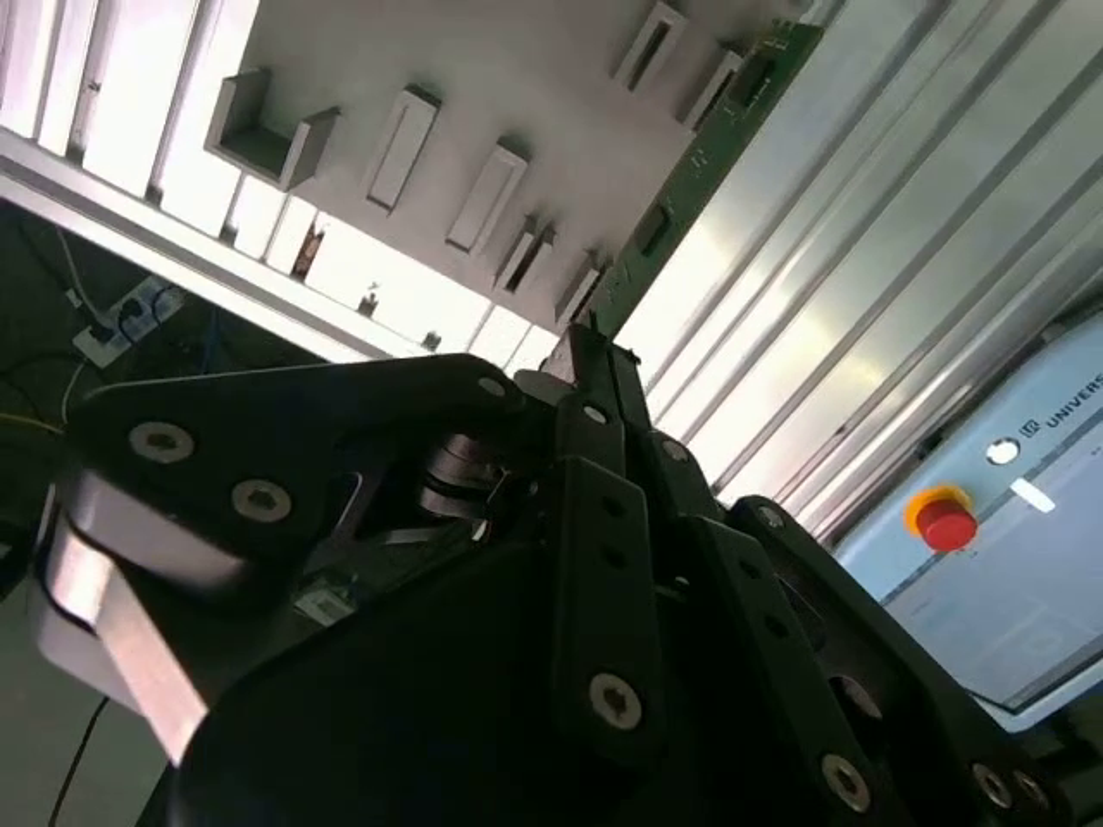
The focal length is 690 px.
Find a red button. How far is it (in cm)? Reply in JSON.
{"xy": [947, 519], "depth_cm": 37.5}
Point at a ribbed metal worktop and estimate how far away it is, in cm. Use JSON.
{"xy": [862, 259], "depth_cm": 35.5}
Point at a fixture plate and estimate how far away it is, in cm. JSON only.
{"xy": [502, 71], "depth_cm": 30.8}
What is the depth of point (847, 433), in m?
0.41
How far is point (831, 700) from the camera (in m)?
0.08
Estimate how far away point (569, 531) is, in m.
0.09
